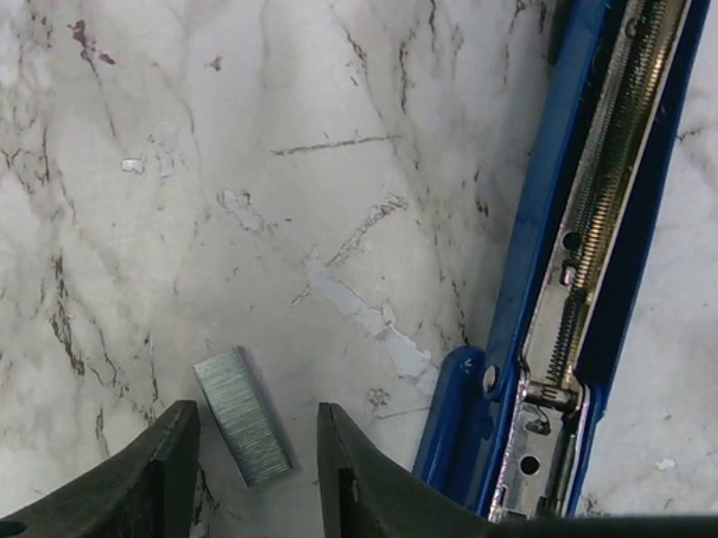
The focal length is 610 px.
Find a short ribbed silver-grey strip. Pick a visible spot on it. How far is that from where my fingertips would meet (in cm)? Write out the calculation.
Where the fingertips would meet: at (260, 415), depth ≈ 14.9 cm
Short ribbed silver-grey strip: at (232, 386), depth ≈ 15.2 cm
Forward = object depth − fingertip depth = 15.2 − 14.9 = 0.3 cm
Right of the fingertips ≈ -0.7 cm
Down from the fingertips ≈ -0.7 cm
Straight-line distance = √(forward² + right² + down²) = √(0.3² + (-0.7)² + (-0.7)²) = 1.0 cm
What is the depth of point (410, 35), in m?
0.15
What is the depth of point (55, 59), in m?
0.15
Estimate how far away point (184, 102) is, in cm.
15.3
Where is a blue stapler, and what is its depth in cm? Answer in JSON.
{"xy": [523, 390], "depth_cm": 12.6}
